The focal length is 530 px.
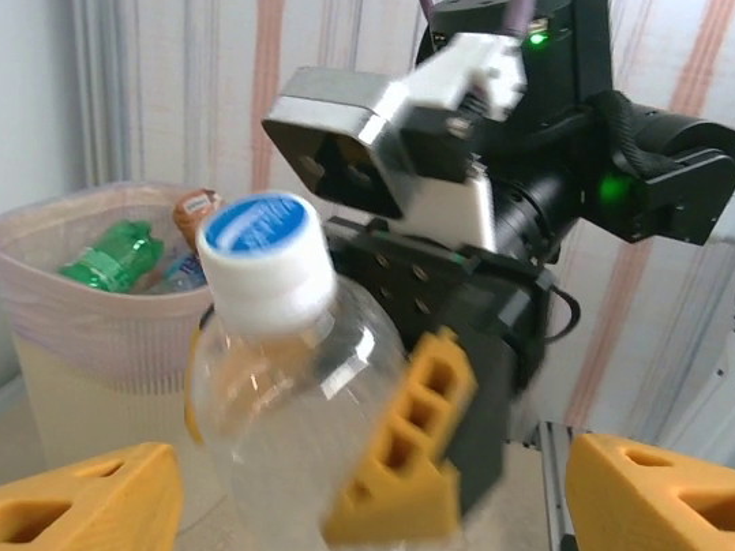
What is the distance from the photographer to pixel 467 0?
0.22 metres

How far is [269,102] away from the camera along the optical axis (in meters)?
0.73

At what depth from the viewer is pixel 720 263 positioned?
67.8 centimetres

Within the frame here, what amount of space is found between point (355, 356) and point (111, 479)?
86 millimetres

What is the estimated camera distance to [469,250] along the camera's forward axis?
7.34 inches

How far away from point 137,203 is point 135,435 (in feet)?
0.91

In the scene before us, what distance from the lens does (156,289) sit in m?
0.56

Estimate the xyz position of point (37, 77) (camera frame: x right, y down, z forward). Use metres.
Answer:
(-0.465, -0.279, 0.733)

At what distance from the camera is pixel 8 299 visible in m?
0.46

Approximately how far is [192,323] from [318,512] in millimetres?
307

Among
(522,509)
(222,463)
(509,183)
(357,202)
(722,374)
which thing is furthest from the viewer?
(522,509)

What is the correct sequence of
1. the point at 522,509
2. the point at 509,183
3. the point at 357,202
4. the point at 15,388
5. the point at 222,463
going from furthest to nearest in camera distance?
1. the point at 15,388
2. the point at 522,509
3. the point at 509,183
4. the point at 357,202
5. the point at 222,463

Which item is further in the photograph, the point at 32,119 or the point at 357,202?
the point at 32,119

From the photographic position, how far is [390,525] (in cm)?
14.6

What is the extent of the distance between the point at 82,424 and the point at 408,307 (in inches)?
16.63

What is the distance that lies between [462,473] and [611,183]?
6.23 inches

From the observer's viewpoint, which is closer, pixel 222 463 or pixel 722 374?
pixel 222 463

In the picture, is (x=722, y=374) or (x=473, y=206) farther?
(x=722, y=374)

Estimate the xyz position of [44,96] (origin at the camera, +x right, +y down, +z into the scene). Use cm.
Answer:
(-46.8, -25.9, 75.4)

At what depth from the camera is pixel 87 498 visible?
71 millimetres

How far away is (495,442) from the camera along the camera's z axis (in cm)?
16.4

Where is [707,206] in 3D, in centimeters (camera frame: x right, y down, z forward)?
(16.0, -3.2, 24.8)

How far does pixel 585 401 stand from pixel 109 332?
2.180ft
